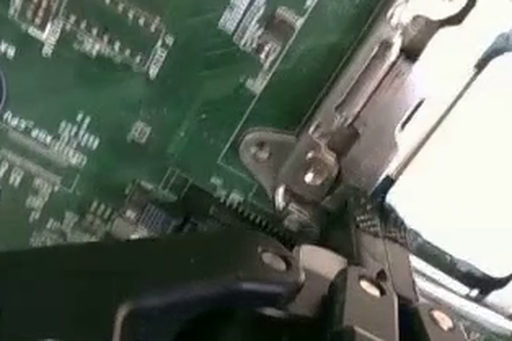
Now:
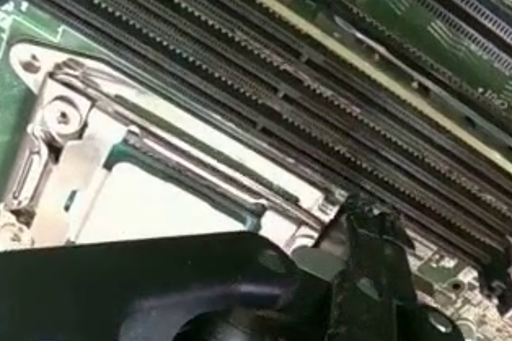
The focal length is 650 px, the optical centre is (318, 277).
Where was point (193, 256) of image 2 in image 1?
on the gripper
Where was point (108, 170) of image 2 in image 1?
[480, 68]
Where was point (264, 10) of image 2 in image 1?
out of view
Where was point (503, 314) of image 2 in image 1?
out of view
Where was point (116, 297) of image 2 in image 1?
on the gripper
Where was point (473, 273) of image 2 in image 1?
out of view
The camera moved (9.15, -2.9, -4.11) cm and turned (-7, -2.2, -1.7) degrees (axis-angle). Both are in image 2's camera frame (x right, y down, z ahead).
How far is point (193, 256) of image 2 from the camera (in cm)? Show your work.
Match in image 1: it moves with the camera, so can't triangulate
Depth by eye ≈ 10.1 cm
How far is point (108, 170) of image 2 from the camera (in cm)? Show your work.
Match in image 1: (480, 68)
Lens distortion: small
Corrected for the turn = (480, 68) rotated by (7, 2.2, 1.7) degrees = (523, -21)
Parallax in x = 523 - 108 = 415 px
Pixels from centre = 523 - 318 = 205 px
Depth = (focal length · move right - pixels from centre · move ahead) / parallax = (650 · 9.15 - 205 · (-4.11)) / 415 = (5947.5 - (-842.55)) / 415 = 6790.05 / 415 = 16.4 cm
